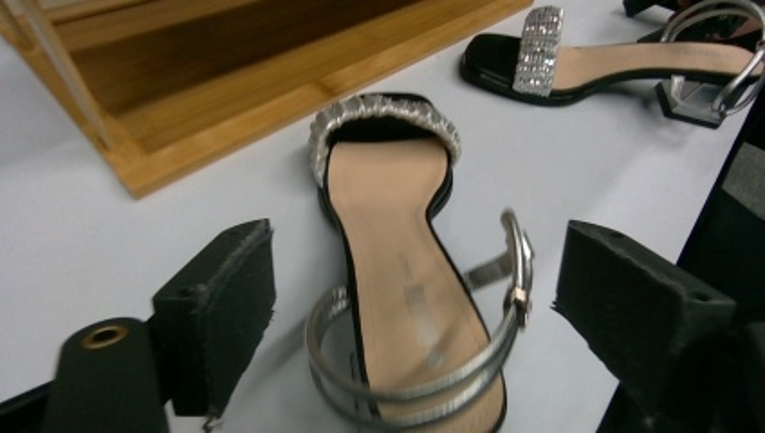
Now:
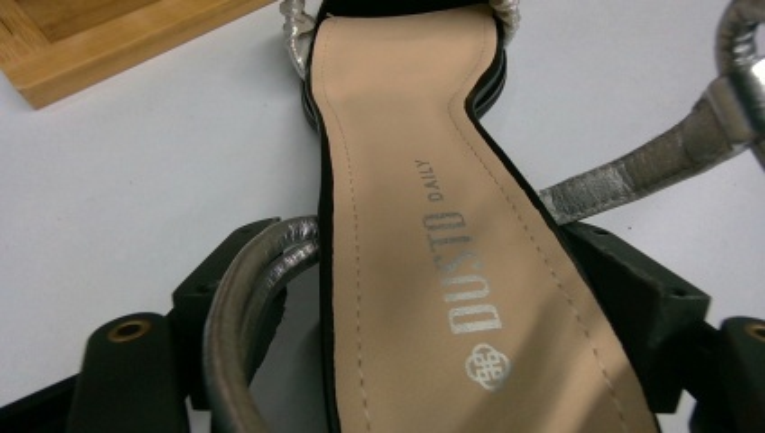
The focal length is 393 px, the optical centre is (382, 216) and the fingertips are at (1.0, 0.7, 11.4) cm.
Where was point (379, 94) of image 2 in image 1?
[373, 203]
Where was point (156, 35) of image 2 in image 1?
[217, 150]
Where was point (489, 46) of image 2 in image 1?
[441, 169]
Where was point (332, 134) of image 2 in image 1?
[348, 232]
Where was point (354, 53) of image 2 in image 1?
[355, 172]
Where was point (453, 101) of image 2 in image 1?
[418, 211]
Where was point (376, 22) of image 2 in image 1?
[369, 147]
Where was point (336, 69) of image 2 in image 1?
[344, 182]
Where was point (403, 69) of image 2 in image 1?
[387, 185]
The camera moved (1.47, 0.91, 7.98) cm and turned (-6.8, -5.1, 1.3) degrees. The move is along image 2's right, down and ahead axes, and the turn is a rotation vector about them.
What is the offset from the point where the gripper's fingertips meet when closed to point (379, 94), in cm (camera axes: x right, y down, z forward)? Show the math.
Match in image 1: (373, 203)
Lens distortion: small
With the camera's turn undone = (373, 203) rotated by (6.8, 5.1, -1.3) degrees = (407, 156)
Disparity in y = 156 - 94 = 62 px
Pixels from centre = 156 - 216 = -60 px
Depth = (focal length * move down - pixels from centre * move ahead) / disparity = (393 * 0.91 - (-60) * 7.98) / 62 = (357.63 - (-478.8)) / 62 = 836.43 / 62 = 13.5 cm
Right of the camera = (x - centre x) * depth / focal length = (379 - 382) * 13.5 / 393 = -0.1 cm
Down from the camera = (y - centre y) * depth / focal length = (94 - 216) * 13.5 / 393 = -4.2 cm
Offset = (right, down, depth) - fingertips = (-0.1, -4.2, 13.5) - (1.0, 0.7, 11.4) = (-1.1, -4.9, 2.1) cm
Between the fingers? no
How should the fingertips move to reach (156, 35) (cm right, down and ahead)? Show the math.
Match in image 1: (217, 150)
Lens distortion: small
With the camera's turn undone = (217, 150) rotated by (6.8, 5.1, -1.3) degrees = (251, 107)
Disparity in x = 251 - 156 = 95 px
Pixels from centre = 251 - 382 = -131 px
Depth = (focal length * move right - pixels from centre * move ahead) / disparity = (393 * 1.47 - (-131) * 7.98) / 95 = (577.71 - (-1045.38)) / 95 = 1623.09 / 95 = 17.1 cm
Right of the camera = (x - centre x) * depth / focal length = (156 - 382) * 17.1 / 393 = -9.8 cm
Down from the camera = (y - centre y) * depth / focal length = (35 - 216) * 17.1 / 393 = -7.9 cm
Offset = (right, down, depth) - fingertips = (-9.8, -7.9, 17.1) - (1.0, 0.7, 11.4) = (-10.8, -8.6, 5.7) cm
Between the fingers? no
